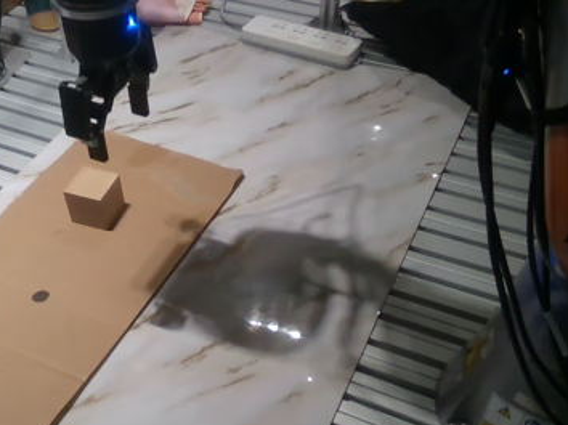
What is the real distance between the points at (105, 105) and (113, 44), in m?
0.07
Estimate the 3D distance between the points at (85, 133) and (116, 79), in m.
0.07
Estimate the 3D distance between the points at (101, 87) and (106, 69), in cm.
1.8
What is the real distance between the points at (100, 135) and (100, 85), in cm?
5.3
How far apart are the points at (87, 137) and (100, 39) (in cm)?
9.8
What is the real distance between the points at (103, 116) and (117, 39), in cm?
8.6
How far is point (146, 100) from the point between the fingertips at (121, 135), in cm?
5.1
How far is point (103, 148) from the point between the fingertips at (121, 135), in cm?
5.2
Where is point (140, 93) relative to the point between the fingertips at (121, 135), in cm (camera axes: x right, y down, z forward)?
2.2, -4.8, 0.2
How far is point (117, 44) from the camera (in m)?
0.72
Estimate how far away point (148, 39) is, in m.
0.80
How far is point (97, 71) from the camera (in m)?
0.74
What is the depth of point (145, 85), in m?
0.83
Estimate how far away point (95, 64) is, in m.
0.73
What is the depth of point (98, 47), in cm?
71.6
